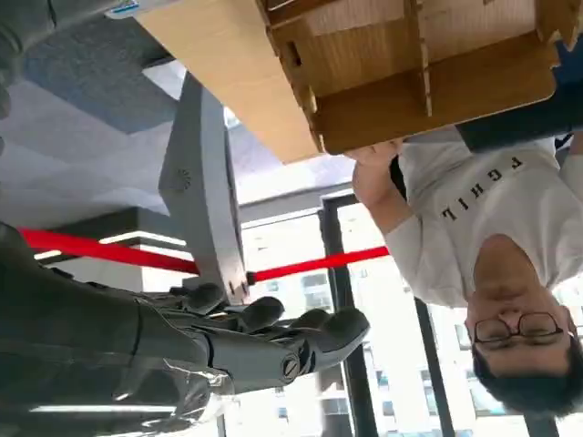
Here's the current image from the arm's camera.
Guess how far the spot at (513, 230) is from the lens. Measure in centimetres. about 92.3 cm
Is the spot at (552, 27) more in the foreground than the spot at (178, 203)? yes
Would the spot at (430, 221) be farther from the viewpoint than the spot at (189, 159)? no
